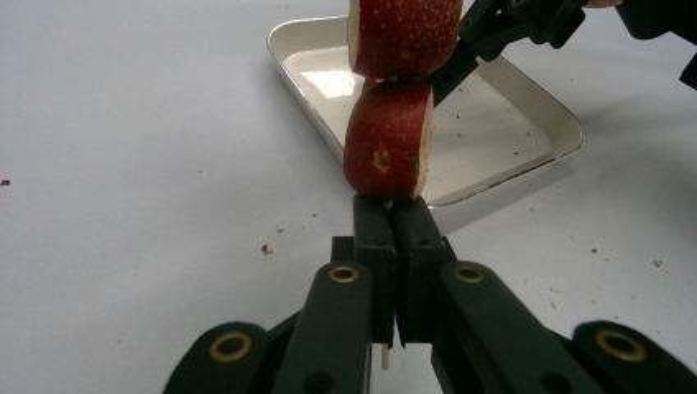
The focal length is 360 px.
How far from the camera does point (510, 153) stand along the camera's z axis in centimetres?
20.3

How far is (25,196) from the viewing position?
0.13 metres

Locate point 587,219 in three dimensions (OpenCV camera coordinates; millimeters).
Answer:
(125, 12, 186)

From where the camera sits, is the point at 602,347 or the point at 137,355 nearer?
the point at 602,347

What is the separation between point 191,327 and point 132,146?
89mm

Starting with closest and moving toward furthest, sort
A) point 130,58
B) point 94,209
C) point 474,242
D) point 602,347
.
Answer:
point 602,347
point 94,209
point 474,242
point 130,58

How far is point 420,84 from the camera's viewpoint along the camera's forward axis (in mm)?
88

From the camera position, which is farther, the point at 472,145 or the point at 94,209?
the point at 472,145

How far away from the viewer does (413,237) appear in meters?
0.08

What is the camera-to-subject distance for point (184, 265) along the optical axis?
0.13 m

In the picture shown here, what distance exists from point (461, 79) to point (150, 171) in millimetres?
146

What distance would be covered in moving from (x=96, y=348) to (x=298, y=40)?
18.8 centimetres

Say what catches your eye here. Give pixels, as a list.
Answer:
- thin wooden skewer (385,355)

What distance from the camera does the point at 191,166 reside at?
0.16 metres

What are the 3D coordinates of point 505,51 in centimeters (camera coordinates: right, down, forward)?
(12.8, -11.9, 29.0)

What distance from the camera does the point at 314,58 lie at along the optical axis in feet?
0.74

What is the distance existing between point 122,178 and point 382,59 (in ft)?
0.40

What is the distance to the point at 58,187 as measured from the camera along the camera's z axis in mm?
139
